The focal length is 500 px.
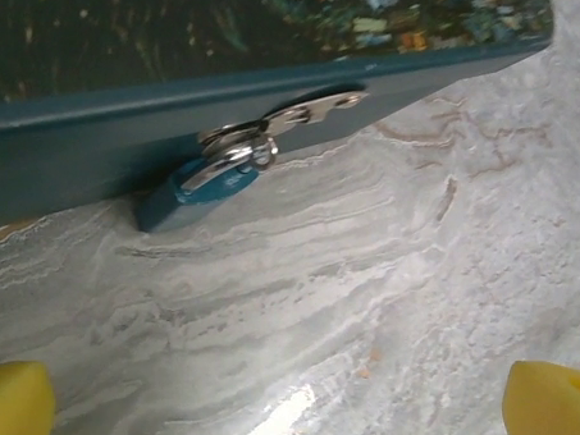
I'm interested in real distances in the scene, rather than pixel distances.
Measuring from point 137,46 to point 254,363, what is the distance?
10.5 cm

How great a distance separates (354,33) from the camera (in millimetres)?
81

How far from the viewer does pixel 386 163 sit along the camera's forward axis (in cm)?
19.4

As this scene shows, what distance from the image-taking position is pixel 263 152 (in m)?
0.097

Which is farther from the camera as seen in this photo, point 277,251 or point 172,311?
point 277,251

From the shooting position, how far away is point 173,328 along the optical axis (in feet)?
0.429

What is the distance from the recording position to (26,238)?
0.373ft

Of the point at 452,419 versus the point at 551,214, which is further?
the point at 551,214

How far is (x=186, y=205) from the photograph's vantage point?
0.364 ft

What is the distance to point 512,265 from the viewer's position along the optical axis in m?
0.231

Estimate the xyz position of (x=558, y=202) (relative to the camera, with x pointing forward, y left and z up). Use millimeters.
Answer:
(269, -142, 8)

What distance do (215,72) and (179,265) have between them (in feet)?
0.265

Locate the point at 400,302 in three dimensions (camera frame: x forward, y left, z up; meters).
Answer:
(0.182, -0.039, -0.030)

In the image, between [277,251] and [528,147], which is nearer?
[277,251]

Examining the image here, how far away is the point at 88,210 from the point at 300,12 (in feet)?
0.253

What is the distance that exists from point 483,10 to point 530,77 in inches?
7.92

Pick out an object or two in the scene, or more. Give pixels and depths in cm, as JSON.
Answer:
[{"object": "box", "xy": [46, 136], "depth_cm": 5.4}, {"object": "marble table", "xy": [392, 278], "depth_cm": 18.3}, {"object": "metal hasp", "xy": [305, 111], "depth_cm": 8.7}]

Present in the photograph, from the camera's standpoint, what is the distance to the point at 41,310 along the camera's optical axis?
113mm
